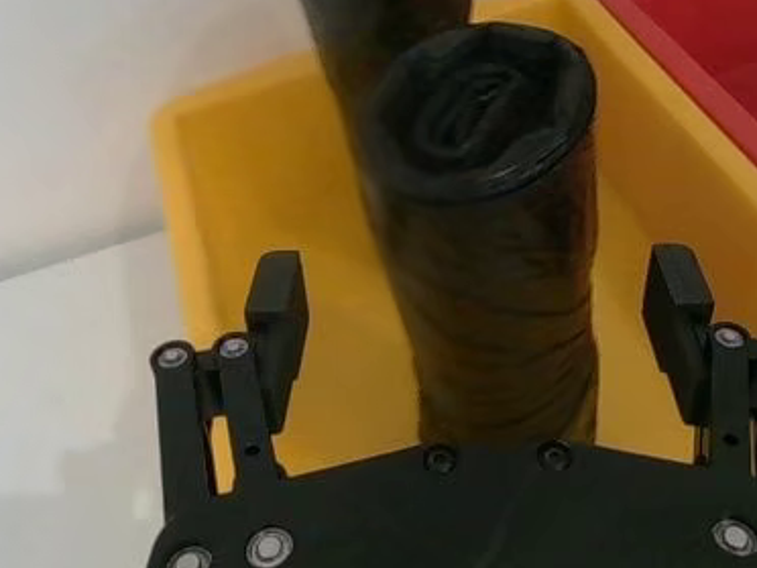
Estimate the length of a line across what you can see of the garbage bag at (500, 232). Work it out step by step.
Real size ≈ 4.3 cm
Edge pixels: (376, 234), (595, 232)
Size in the image = √((595 − 376)² + (234 − 232)²) = 219 px
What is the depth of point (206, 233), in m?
0.270
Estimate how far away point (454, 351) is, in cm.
16.6
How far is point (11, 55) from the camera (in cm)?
27.0
